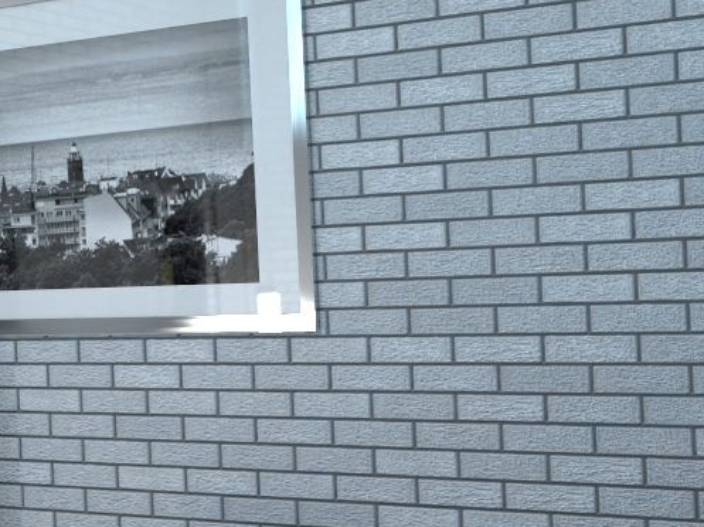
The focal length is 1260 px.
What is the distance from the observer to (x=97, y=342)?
3.65 metres

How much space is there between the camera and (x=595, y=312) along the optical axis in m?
2.95

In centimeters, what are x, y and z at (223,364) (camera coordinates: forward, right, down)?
(345, -35, 28)

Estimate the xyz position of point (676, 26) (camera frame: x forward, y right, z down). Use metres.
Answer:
(2.84, 0.74, -0.54)

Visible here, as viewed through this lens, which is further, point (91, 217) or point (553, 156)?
point (91, 217)

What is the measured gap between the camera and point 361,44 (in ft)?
10.5

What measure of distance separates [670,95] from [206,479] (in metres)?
1.63

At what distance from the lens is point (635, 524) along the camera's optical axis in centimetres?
293

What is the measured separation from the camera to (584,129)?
2948 millimetres

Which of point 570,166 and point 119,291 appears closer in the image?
point 570,166

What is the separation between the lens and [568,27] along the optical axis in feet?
9.70

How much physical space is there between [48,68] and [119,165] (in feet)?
1.24

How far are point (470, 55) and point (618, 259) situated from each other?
0.62 meters

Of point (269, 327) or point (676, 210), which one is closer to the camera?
point (676, 210)

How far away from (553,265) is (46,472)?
5.54 feet

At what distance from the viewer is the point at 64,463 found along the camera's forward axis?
3.72 metres

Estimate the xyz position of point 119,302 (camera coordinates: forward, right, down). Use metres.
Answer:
(3.59, -0.65, 0.11)

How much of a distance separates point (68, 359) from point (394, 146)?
3.96ft

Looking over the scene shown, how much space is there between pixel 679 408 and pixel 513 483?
0.46 m

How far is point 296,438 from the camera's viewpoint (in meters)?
3.35

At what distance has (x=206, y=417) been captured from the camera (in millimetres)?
3481

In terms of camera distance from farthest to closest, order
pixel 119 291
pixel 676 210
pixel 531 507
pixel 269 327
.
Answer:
pixel 119 291
pixel 269 327
pixel 531 507
pixel 676 210

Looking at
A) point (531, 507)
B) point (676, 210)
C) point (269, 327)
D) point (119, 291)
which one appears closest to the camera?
point (676, 210)
